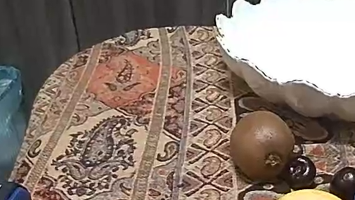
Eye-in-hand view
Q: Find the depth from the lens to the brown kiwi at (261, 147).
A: Approximately 31.6 centimeters.
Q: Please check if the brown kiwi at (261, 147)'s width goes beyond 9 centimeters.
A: No.
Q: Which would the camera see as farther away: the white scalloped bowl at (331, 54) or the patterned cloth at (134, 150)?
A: The white scalloped bowl.
